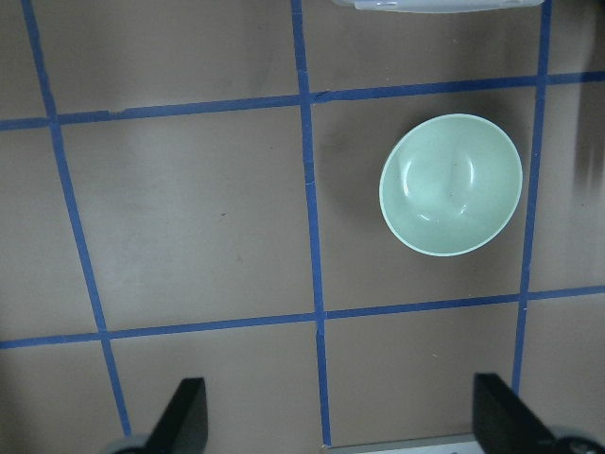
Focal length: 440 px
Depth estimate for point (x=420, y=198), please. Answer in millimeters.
461 mm

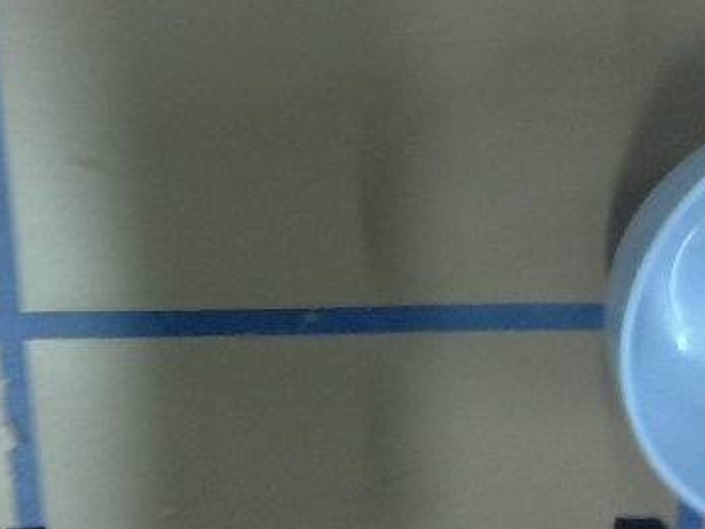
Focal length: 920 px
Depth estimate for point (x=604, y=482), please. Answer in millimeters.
345 mm

